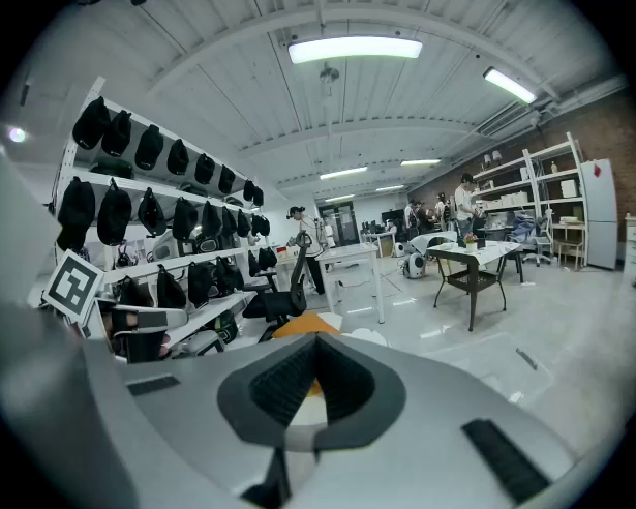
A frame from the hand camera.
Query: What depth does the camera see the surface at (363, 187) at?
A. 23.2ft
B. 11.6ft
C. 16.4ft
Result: C
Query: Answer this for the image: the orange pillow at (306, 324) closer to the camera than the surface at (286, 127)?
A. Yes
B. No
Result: A
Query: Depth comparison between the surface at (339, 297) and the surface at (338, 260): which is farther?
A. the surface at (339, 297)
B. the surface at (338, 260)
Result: A
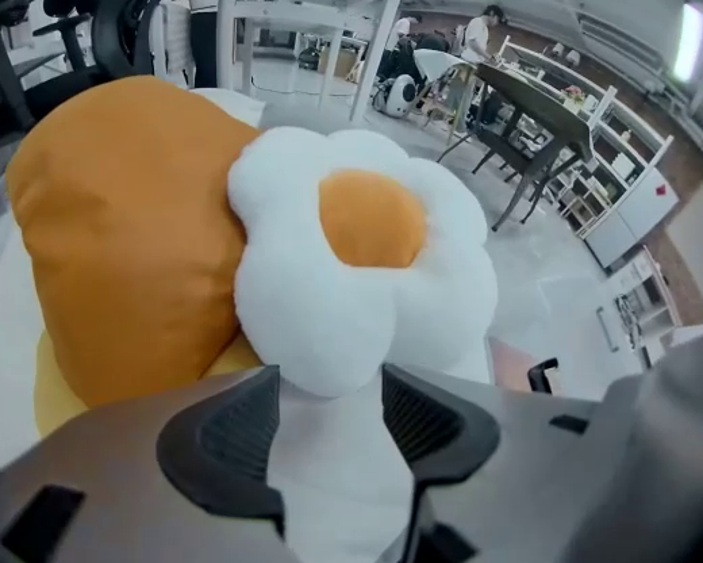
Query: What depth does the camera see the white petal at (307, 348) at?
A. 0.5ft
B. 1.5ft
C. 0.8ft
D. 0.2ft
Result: A
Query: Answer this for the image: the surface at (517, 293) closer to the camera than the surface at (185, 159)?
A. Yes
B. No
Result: B
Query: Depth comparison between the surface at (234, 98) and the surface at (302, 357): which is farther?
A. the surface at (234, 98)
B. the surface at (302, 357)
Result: A
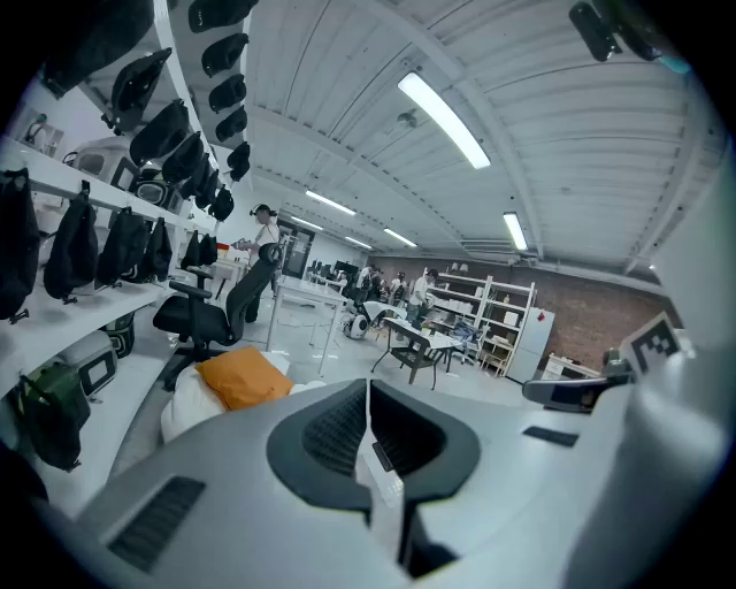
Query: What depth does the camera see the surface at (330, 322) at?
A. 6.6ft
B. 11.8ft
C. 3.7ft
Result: B
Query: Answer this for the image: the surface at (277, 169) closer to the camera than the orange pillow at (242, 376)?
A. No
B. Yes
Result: A
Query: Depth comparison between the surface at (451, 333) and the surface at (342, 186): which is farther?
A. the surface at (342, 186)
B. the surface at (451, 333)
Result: A
